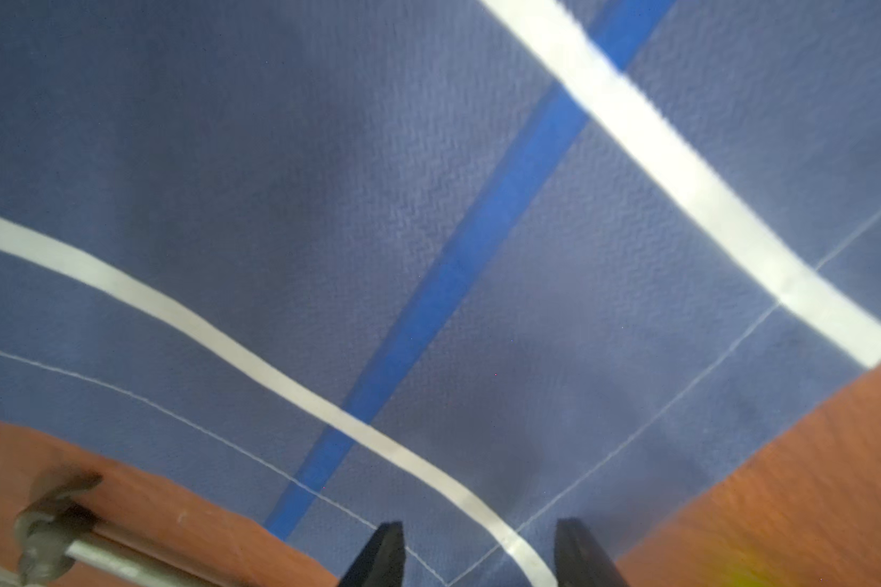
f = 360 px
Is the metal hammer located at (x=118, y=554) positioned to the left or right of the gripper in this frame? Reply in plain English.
Relative to the end effector, the metal hammer located at (x=118, y=554) falls on the left.
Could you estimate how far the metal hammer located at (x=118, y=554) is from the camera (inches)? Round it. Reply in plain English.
The metal hammer located at (x=118, y=554) has a depth from the camera of 6 inches.
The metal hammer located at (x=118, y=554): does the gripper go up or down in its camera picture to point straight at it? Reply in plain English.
Judging by the wrist camera, the tool tip reaches alignment with the metal hammer located at (x=118, y=554) by moving down.
